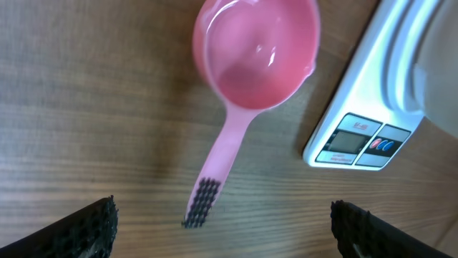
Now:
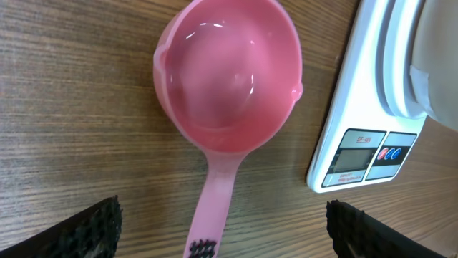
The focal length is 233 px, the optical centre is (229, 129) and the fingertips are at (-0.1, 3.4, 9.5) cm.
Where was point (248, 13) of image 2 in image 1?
out of view
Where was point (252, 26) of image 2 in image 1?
[281, 7]
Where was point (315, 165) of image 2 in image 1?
[313, 140]
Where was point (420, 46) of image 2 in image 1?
[427, 47]
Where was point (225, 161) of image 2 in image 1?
[240, 113]
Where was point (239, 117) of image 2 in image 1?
[256, 82]
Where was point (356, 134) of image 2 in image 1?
[354, 119]
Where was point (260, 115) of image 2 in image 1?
[274, 83]
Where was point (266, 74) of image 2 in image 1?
[285, 50]
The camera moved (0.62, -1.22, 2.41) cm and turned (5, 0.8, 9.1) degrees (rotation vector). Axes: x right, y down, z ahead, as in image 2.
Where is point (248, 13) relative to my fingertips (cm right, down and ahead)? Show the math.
In image 1: out of view, so can't triangulate
Estimated depth ≈ 10.9 cm
Right of the camera = (x - centre x) · depth / focal length = (248 - 229) · 10.9 / 233 = 0.9 cm
Down from the camera = (y - centre y) · depth / focal length = (13 - 129) · 10.9 / 233 = -5.4 cm
From the fingertips = (right, down, depth) - fingertips = (0.9, -5.4, 10.9) - (-0.1, 3.4, 9.5) = (1.0, -8.8, 1.4) cm
Between the fingers? no
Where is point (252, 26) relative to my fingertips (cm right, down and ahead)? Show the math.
In image 1: (281, 7)
Lens distortion: small
Corrected for the turn = (281, 7) rotated by (-5, -0.8, -9.1) degrees = (258, 26)
Parallax in x = 258 - 252 = 6 px, too small to triangulate
Estimated depth ≈ 11.6 cm
Right of the camera = (x - centre x) · depth / focal length = (252 - 229) · 11.6 / 233 = 1.1 cm
Down from the camera = (y - centre y) · depth / focal length = (26 - 129) · 11.6 / 233 = -5.1 cm
From the fingertips = (right, down, depth) - fingertips = (1.1, -5.1, 11.6) - (-0.1, 3.4, 9.5) = (1.2, -8.5, 2.1) cm
Between the fingers? no
